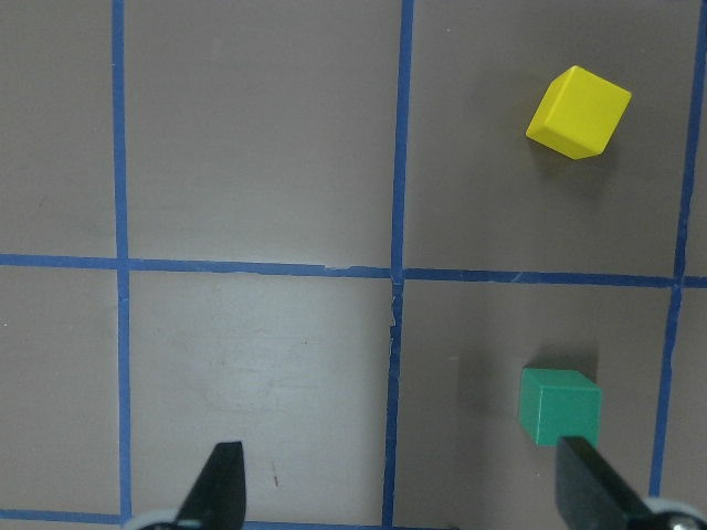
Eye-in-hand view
Q1. width of the green block seen at (560, 405) less than 40 millimeters? Return JSON.
A1. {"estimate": false}

Q2. For moving the green block seen at (560, 405) to the yellow block seen at (577, 112), state the direction in the image: up or down. Return JSON.
A2. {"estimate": "up"}

Q3. In which direction, left or right, would the green block seen at (560, 405) need to slide to be horizontally centred in this wrist-camera image? Return JSON.
A3. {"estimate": "left"}

Q4. To place the yellow block seen at (577, 112) at the horizontal centre of the image, should we move it left or right? Return JSON.
A4. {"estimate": "left"}

